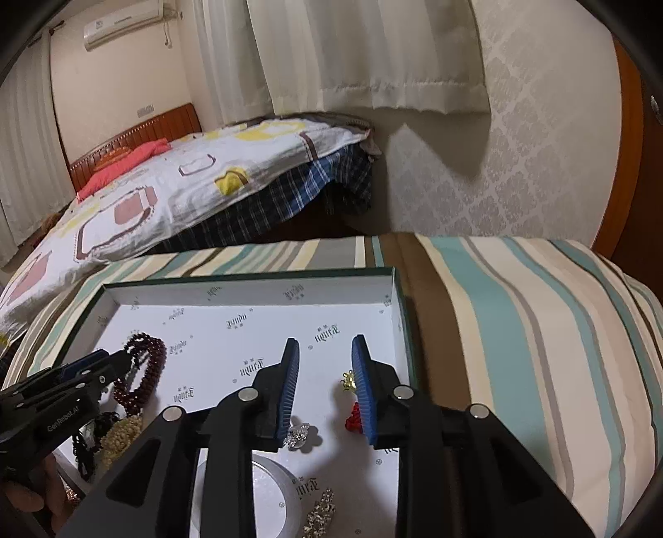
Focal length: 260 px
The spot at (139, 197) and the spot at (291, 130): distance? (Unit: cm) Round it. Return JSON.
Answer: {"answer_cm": 50}
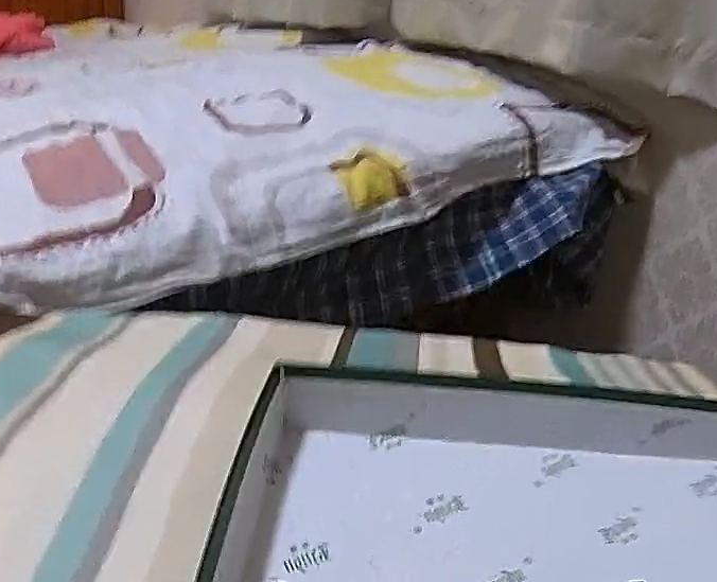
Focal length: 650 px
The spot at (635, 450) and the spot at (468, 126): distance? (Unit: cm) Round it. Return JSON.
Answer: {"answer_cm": 55}
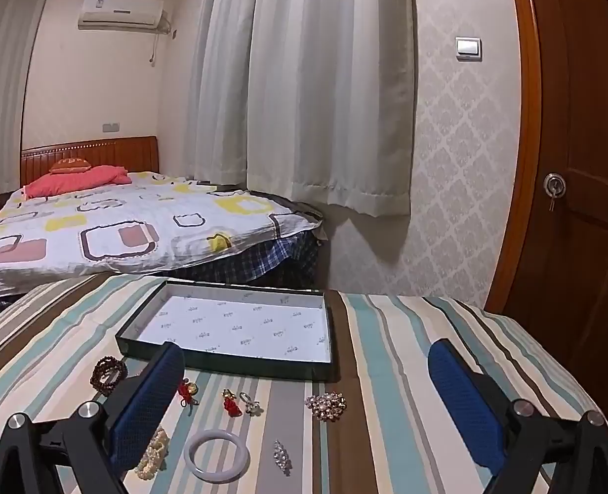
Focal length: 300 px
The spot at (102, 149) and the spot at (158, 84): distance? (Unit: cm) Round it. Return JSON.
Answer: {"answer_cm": 87}
